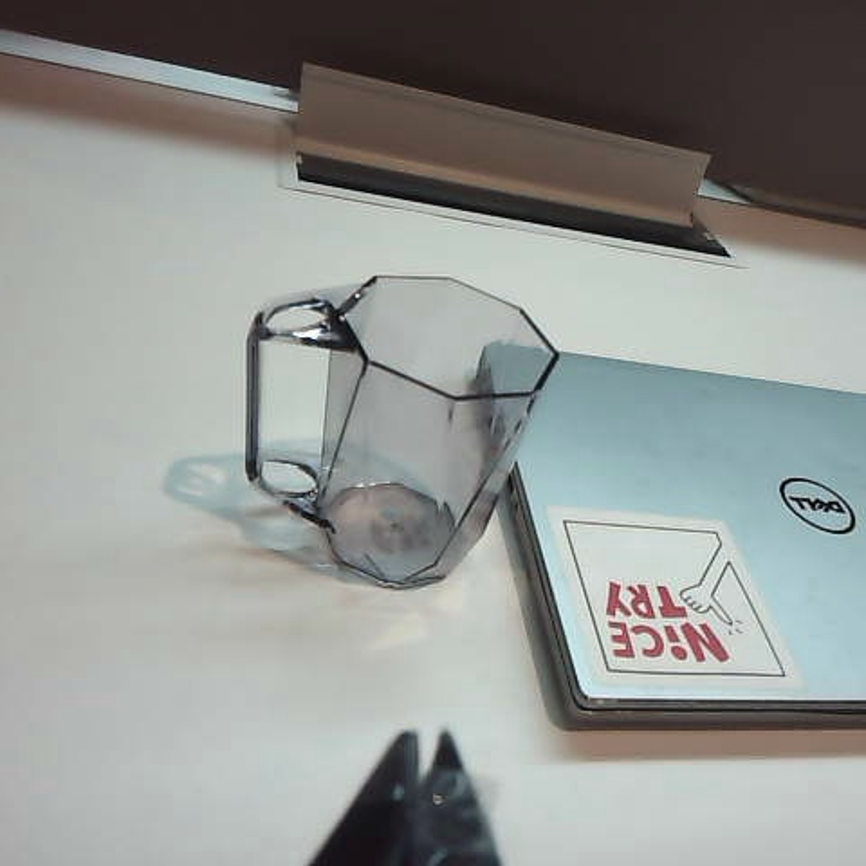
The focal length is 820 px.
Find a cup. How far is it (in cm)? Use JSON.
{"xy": [410, 435], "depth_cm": 27.3}
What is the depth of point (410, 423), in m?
0.269
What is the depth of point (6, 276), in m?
0.410
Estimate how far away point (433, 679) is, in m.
0.297
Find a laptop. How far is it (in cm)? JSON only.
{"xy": [816, 543], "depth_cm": 39.1}
